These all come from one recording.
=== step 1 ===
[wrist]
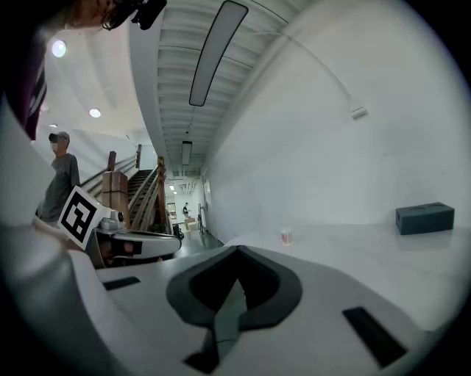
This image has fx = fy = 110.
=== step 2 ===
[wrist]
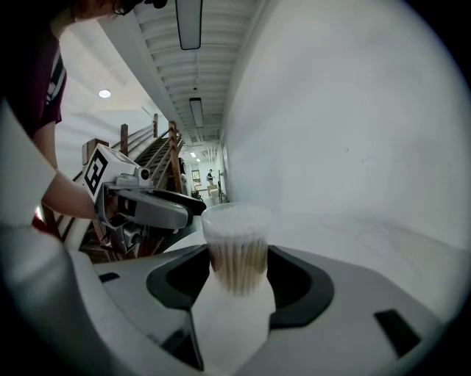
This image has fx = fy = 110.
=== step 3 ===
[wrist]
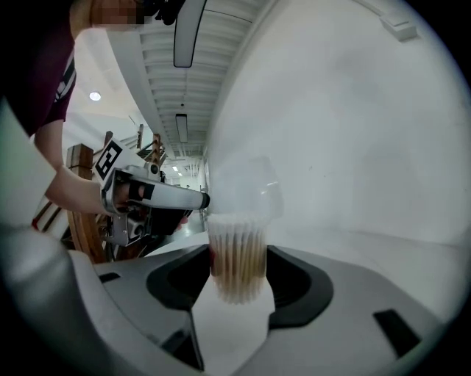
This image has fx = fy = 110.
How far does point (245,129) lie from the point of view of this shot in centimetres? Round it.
85cm.
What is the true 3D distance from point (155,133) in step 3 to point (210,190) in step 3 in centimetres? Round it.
200cm.
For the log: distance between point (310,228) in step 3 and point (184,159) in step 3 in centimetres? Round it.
456cm.
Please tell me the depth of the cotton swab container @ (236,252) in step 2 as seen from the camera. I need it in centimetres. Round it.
7cm.
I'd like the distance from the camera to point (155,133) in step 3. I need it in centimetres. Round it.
218cm.
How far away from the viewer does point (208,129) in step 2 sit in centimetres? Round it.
332cm.
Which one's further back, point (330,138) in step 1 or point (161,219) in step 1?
Point (161,219) in step 1.
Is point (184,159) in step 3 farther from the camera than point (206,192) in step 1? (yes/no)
Yes.
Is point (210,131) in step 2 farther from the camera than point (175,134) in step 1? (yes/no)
Yes.
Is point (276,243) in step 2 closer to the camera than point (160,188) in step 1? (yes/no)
Yes.
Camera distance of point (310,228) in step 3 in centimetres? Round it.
39cm.
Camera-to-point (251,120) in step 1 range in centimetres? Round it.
116cm.
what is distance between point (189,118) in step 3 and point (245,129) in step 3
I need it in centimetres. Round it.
210cm.
